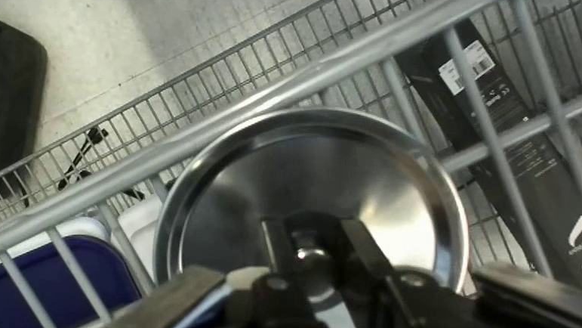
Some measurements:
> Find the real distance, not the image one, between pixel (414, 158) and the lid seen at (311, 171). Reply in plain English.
1.2 inches
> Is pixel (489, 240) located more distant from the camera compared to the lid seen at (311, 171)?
Yes
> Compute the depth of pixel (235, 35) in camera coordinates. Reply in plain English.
It's about 32.5 inches away.
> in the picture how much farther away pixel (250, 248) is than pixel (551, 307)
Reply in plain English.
2.3 inches farther.
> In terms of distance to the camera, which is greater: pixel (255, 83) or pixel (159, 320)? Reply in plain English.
Pixel (255, 83) is further away.
